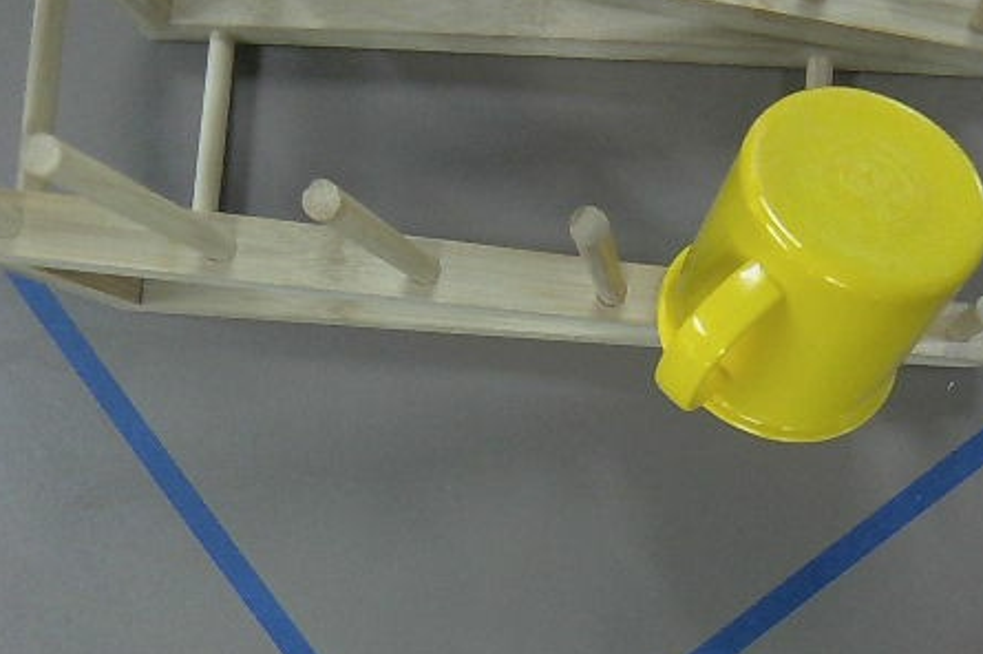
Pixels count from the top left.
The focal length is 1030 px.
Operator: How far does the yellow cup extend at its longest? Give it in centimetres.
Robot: Approximately 9.4 cm
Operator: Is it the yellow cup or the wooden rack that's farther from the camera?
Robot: The wooden rack
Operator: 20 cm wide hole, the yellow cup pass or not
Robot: Yes
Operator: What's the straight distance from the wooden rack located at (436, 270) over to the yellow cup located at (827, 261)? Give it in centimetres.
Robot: Approximately 11.6 cm
